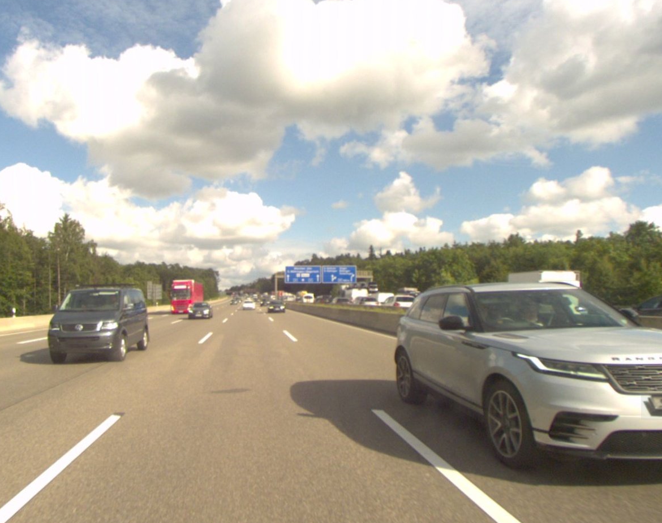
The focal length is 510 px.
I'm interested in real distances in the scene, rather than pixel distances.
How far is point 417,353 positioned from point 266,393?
10.0 feet

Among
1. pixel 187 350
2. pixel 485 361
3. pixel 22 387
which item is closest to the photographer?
pixel 485 361

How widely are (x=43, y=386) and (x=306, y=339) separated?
38.5 ft

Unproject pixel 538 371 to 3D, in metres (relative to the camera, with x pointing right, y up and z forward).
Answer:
(2.38, -1.34, 6.57)

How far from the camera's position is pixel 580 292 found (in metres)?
31.9

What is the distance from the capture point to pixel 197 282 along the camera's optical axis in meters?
61.7

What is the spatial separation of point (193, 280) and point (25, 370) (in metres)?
50.0

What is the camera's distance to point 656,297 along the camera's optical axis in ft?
165

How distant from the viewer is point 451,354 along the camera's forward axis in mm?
6743

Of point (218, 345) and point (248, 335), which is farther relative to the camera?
point (248, 335)

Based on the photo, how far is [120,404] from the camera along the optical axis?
7854mm

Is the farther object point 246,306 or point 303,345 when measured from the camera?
point 246,306

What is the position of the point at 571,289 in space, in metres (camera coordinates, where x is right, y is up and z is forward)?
(13.04, -1.73, 31.85)

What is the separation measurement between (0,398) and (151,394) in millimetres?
2729

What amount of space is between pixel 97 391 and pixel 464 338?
6497 mm

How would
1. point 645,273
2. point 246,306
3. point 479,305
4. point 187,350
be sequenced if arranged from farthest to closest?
point 246,306
point 645,273
point 187,350
point 479,305

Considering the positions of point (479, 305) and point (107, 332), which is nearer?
point (479, 305)

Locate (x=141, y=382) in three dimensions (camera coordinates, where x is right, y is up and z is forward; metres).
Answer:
(-3.97, -2.50, 9.96)

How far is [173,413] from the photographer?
729 centimetres

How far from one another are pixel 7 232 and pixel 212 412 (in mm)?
79909

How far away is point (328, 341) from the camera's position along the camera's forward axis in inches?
751

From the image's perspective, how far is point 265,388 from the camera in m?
9.36

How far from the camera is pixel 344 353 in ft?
49.6
